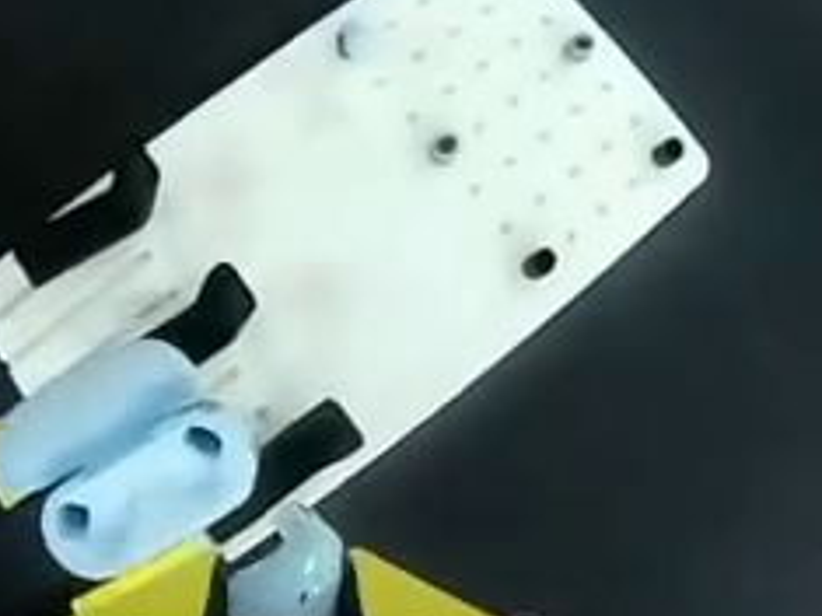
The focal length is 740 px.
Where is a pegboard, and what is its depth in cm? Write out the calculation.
Position in the image: (438, 162)
Edge pixels: (225, 91), (458, 393)
Span in the image = √((458 - 225)² + (393 - 91)²) = 381 px
Actual span ≈ 15.8 cm
Distance from the camera = focal length · actual span / span in the image = 740 · 15.8 / 381 = 30.7 cm
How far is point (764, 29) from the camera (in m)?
0.305
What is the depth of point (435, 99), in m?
0.302
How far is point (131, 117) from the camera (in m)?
0.311
